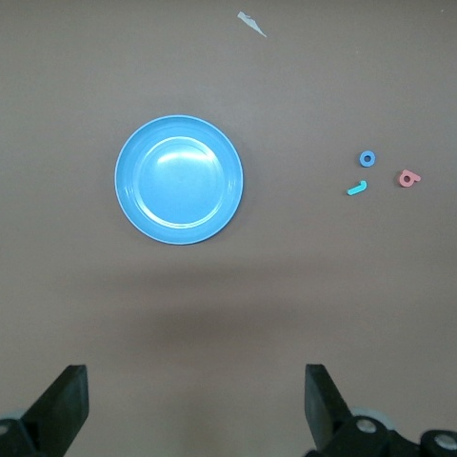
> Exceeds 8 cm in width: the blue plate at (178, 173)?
yes
